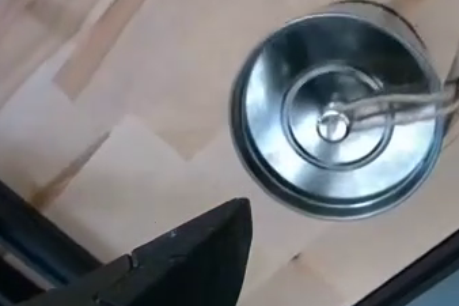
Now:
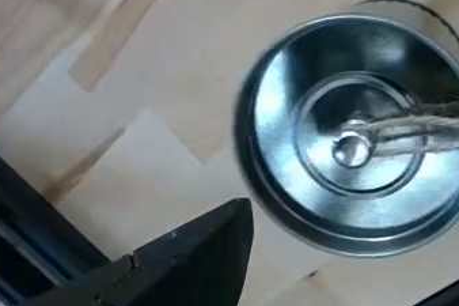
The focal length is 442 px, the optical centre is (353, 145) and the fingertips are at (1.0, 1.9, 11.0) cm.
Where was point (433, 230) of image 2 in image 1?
[404, 192]
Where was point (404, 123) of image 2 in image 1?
[375, 102]
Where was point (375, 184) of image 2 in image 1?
[353, 156]
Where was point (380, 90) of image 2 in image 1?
[354, 76]
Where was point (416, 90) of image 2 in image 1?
[383, 74]
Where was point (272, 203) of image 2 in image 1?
[265, 180]
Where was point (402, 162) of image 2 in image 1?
[375, 135]
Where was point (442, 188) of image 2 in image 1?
[409, 156]
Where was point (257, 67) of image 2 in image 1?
[248, 62]
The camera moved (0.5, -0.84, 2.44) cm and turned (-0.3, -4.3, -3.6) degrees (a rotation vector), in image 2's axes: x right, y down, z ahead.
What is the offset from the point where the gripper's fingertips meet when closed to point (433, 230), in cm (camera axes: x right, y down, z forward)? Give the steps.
In image 1: (404, 192)
Lens distortion: small
Corrected for the turn = (404, 192) rotated by (0.3, 4.3, 3.6) degrees = (435, 194)
Disparity in y = 194 - 230 = -36 px
Pixels from centre = 194 - 145 = 49 px
Depth = (focal length * move down - pixels from centre * move ahead) / disparity = (442 * (-0.84) - 49 * 2.44) / (-36) = (-371.28 - 119.56) / (-36) = -490.84 / (-36) = 13.6 cm
Right of the camera = (x - centre x) * depth / focal length = (433 - 353) * 13.6 / 442 = 2.5 cm
Down from the camera = (y - centre y) * depth / focal length = (230 - 145) * 13.6 / 442 = 2.6 cm
Offset = (right, down, depth) - fingertips = (2.5, 2.6, 13.6) - (1.0, 1.9, 11.0) = (1.5, 0.7, 2.6) cm
If I closed now, would that point be between the fingertips? no
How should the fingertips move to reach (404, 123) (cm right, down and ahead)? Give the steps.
In image 1: (375, 102)
Lens distortion: small
Corrected for the turn = (375, 102) rotated by (0.3, 4.3, 3.6) degrees = (411, 102)
Disparity in y = 102 - 123 = -21 px
Pixels from centre = 102 - 145 = -43 px
Depth = (focal length * move down - pixels from centre * move ahead) / disparity = (442 * (-0.84) - (-43) * 2.44) / (-21) = (-371.28 - (-104.92)) / (-21) = -266.36 / (-21) = 12.7 cm
Right of the camera = (x - centre x) * depth / focal length = (404 - 353) * 12.7 / 442 = 1.5 cm
Down from the camera = (y - centre y) * depth / focal length = (123 - 145) * 12.7 / 442 = -0.6 cm
Offset = (right, down, depth) - fingertips = (1.5, -0.6, 12.7) - (1.0, 1.9, 11.0) = (0.5, -2.5, 1.7) cm
If I closed now, would that point be between the fingertips? no
